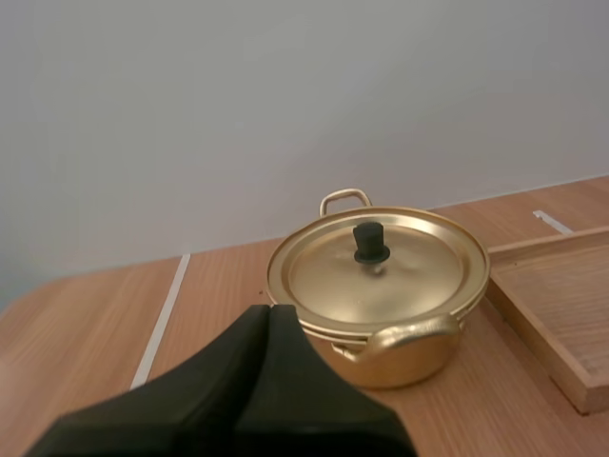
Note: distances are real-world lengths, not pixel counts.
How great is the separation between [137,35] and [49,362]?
0.33m

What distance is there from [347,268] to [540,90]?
1.145 feet

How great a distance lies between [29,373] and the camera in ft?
1.13

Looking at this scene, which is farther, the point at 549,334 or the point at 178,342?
the point at 178,342

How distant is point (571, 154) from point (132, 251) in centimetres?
59.8

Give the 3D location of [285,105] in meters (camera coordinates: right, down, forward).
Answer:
(-0.029, -0.138, 0.418)

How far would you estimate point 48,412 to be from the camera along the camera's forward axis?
30.1 cm

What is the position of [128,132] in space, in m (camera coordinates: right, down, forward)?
(-0.207, -0.108, 0.417)

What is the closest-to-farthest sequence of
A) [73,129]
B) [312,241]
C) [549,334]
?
[549,334], [312,241], [73,129]

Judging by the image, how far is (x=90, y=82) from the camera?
0.39 metres

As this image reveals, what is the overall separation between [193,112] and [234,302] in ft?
0.70

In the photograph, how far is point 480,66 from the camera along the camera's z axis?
415mm

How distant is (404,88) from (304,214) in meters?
0.20

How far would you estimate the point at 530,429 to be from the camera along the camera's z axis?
0.23 metres

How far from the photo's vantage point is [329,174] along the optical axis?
1.528 ft

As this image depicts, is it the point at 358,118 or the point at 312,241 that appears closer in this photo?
the point at 312,241

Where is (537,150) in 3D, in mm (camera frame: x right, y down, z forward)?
(293, -100, 476)

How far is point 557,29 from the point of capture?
0.40 m

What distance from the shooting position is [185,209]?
1.552 ft

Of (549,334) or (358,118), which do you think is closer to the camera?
(549,334)

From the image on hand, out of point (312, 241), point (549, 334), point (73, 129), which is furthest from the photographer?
point (73, 129)

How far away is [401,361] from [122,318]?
308 millimetres

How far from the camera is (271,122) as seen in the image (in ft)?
1.40
